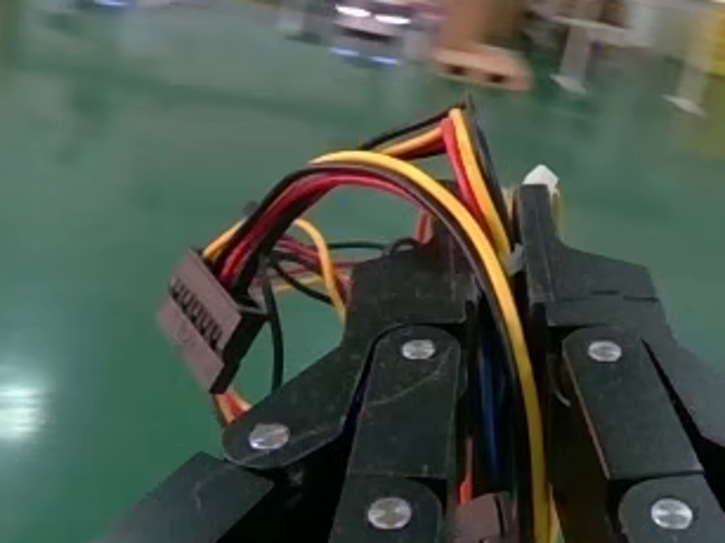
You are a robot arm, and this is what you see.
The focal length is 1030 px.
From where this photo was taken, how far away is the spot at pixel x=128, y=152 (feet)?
About 11.8 ft.

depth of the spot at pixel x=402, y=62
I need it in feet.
About 18.1 ft.

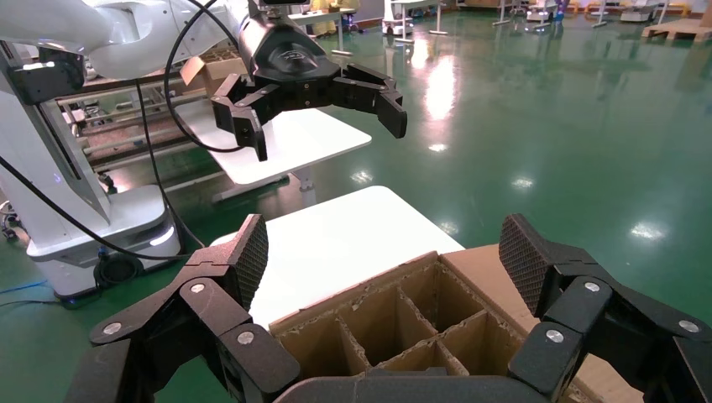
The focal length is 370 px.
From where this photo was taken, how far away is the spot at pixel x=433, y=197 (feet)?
About 6.7 ft.

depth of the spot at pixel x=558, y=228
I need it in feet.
About 5.7 ft.

